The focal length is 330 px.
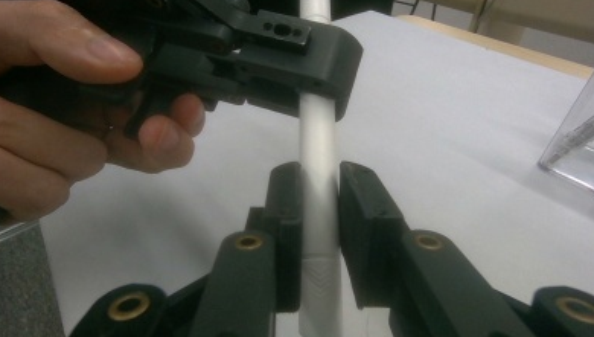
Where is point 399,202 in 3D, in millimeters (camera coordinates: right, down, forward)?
(70, 23, 228)

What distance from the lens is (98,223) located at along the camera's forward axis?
0.699ft

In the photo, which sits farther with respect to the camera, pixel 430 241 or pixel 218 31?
pixel 218 31

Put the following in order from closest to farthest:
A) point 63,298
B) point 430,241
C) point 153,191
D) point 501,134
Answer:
1. point 430,241
2. point 63,298
3. point 153,191
4. point 501,134

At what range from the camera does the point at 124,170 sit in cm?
25.0

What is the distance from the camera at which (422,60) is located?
1.295ft

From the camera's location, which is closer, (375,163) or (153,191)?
(153,191)

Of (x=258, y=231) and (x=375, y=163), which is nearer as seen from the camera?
(x=258, y=231)

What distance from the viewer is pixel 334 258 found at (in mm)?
87

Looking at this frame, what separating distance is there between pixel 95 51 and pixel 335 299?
0.342ft

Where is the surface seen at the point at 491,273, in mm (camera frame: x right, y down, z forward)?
(109, 59, 188)

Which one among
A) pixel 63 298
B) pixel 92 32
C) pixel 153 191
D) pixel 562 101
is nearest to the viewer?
pixel 92 32

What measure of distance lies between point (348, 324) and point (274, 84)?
0.12m

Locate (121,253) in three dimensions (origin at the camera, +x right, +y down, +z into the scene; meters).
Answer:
(-0.105, 0.051, 0.196)

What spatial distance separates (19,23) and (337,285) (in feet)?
0.42

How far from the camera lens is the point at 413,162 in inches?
10.18

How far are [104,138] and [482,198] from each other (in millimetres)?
234

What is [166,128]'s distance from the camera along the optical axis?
13.3 cm

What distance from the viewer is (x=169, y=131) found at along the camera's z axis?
13.3 centimetres

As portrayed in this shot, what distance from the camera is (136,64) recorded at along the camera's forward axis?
0.11 meters

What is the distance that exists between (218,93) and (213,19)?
38 mm

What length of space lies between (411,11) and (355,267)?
7.836ft

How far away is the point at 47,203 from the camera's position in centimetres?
12.5
